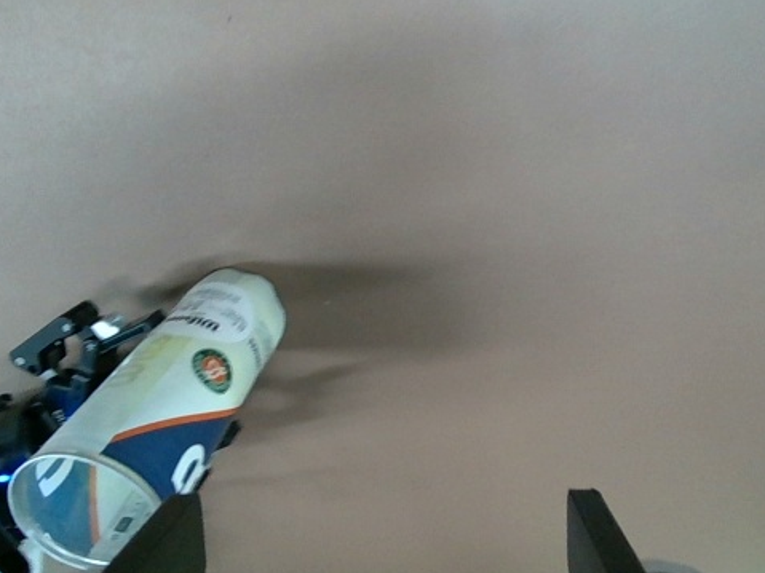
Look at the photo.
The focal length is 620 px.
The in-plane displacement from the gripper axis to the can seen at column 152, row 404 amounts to 13.1 cm left and 2.5 cm down.
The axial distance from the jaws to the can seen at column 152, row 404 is 15.8 cm.
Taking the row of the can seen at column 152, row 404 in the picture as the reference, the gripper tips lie below it.
